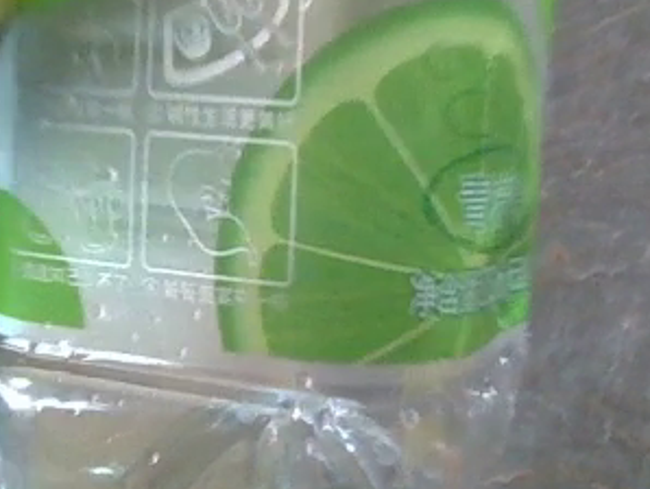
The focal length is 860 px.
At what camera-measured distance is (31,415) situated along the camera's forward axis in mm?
93

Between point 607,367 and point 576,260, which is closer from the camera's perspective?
point 607,367

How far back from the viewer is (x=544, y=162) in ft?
1.778

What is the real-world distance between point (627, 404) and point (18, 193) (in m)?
0.373

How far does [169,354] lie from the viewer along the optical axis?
87 millimetres

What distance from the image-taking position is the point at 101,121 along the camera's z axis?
3.48 inches

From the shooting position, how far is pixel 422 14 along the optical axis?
79 mm

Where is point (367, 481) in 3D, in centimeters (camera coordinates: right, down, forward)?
(0.4, 2.3, 8.5)

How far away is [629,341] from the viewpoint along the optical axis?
1.387 ft

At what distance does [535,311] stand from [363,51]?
1.422 feet

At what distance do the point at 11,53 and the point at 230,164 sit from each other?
2.6cm

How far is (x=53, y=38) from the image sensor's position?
0.090 m

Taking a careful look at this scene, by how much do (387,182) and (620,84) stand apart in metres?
0.476

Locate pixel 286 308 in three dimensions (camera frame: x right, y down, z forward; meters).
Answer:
(-0.003, 0.006, 0.083)

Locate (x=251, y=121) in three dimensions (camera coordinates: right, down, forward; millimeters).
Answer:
(-7, -12, 82)

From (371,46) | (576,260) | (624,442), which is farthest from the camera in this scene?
(576,260)

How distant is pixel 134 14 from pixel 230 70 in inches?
0.46

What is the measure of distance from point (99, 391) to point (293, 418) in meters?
0.020

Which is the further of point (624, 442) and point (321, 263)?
point (624, 442)

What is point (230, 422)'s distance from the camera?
0.086 meters

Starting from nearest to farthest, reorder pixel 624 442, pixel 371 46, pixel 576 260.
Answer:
pixel 371 46 < pixel 624 442 < pixel 576 260

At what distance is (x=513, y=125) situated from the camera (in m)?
0.085

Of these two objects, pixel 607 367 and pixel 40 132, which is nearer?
pixel 40 132
